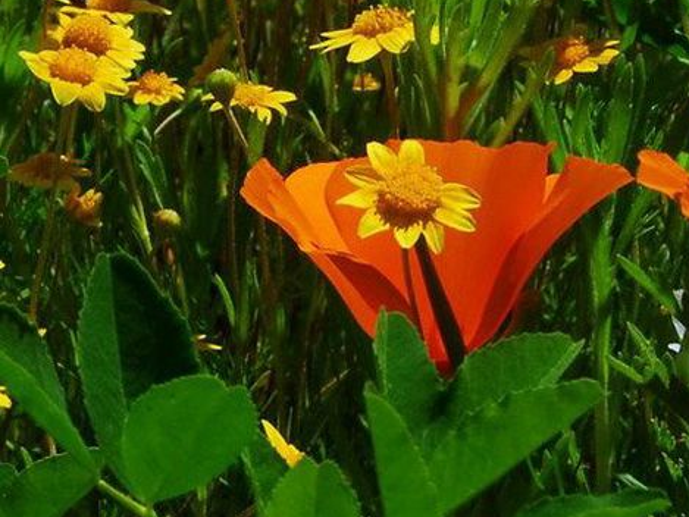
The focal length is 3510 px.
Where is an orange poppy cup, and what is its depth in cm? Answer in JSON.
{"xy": [460, 257], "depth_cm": 50.7}
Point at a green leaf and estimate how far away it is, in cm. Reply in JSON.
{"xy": [127, 345], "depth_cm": 47.8}
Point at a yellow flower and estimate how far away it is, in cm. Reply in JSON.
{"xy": [407, 197], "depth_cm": 48.5}
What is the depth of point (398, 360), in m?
0.456
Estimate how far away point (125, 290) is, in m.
0.480
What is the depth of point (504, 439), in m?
0.442
